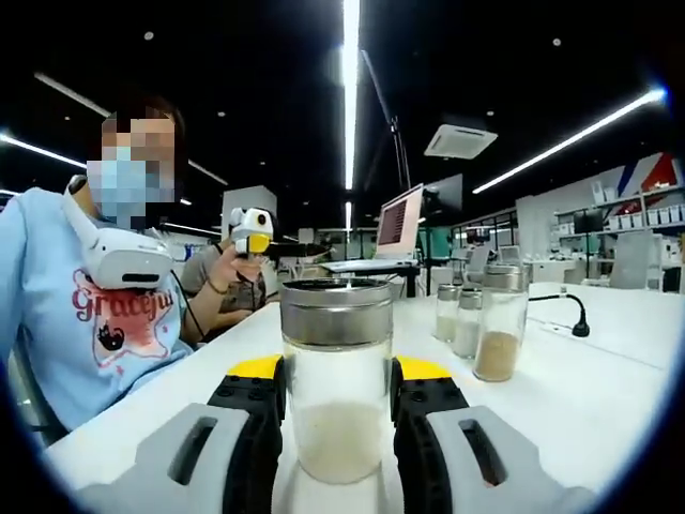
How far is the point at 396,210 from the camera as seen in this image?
32.69 inches

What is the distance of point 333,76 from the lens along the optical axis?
1760 millimetres

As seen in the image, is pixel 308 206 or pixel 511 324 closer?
pixel 511 324

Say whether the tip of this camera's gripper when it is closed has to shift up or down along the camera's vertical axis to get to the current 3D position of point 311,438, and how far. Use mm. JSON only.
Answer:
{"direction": "down", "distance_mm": 33}

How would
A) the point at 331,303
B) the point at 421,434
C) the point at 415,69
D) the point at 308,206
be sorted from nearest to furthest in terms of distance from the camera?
the point at 421,434, the point at 331,303, the point at 415,69, the point at 308,206

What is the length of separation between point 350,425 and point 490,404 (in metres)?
0.15

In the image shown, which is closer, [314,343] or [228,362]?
[314,343]

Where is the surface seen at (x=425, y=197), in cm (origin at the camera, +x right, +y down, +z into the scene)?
(79.9, -55.0, 195.9)

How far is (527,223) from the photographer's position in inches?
146.39

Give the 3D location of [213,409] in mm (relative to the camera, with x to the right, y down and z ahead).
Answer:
(-41, 50, 52)

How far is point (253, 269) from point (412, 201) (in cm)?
54.3

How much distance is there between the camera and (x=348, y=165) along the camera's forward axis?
12.446 feet

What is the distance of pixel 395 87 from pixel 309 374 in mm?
2621

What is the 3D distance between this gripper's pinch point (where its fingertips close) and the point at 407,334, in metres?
0.27

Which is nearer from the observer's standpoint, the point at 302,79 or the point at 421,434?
the point at 421,434

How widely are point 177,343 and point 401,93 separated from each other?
272.4 cm

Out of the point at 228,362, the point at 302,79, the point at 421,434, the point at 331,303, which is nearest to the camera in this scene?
the point at 421,434

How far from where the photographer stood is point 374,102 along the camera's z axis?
218.3 cm

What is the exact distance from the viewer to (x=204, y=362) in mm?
237

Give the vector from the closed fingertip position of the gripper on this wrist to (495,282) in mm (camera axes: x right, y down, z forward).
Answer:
(141, -30, 55)

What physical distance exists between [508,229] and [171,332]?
5747 millimetres

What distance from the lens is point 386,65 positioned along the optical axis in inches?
60.70

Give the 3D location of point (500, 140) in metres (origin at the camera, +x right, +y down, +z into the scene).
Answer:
(2.474, -1.783, 2.485)

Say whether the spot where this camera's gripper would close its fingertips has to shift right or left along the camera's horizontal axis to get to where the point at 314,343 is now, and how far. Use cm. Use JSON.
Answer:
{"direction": "left", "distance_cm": 2.1}

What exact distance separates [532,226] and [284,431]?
556.0cm

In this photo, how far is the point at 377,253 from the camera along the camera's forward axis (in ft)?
3.11

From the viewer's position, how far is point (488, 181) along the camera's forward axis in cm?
395.1
